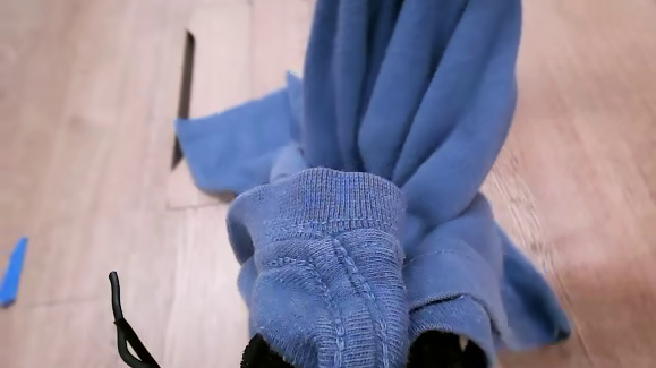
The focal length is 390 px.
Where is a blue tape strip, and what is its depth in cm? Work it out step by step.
Pixel: (11, 280)
Edges: (5, 306), (18, 241)
Size in the image = sqrt((18 - 5)**2 + (306 - 241)**2) = 66 px
Actual size ~ 6.4 cm
Depth = focal length * actual size / size in the image = 390 * 6.4 / 66 = 37.8 cm
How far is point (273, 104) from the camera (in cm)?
45.1
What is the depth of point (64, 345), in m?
0.351
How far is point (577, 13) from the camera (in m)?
0.521
